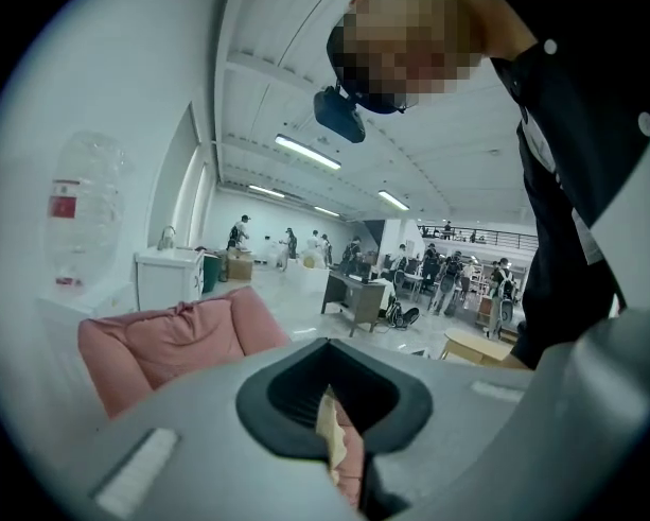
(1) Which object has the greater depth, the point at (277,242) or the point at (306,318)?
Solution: the point at (277,242)
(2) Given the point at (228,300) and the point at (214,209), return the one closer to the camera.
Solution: the point at (228,300)
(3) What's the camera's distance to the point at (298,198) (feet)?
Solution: roughly 16.2 ft
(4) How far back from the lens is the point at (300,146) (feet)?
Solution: roughly 6.9 ft
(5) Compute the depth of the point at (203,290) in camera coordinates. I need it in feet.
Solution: roughly 7.3 ft
